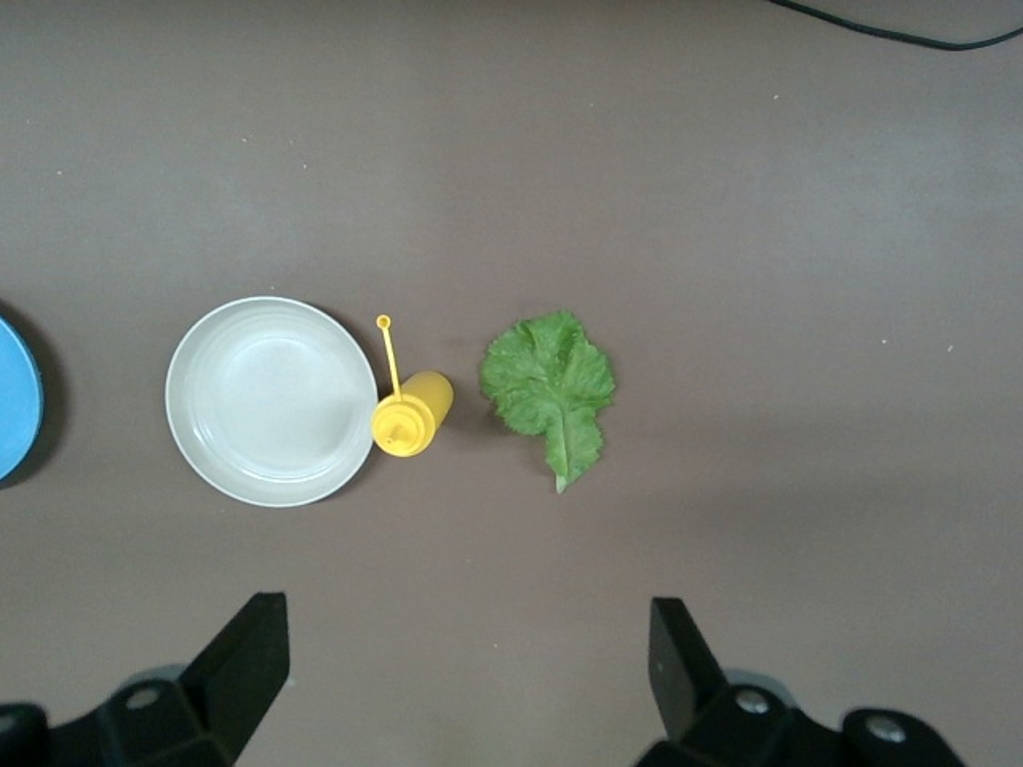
If I'm looking through this camera, how far away is the green lettuce leaf?
Roughly 57.2 cm from the viewpoint.
Does the green lettuce leaf measure wider than 8 cm across? Reply YES or NO.
YES
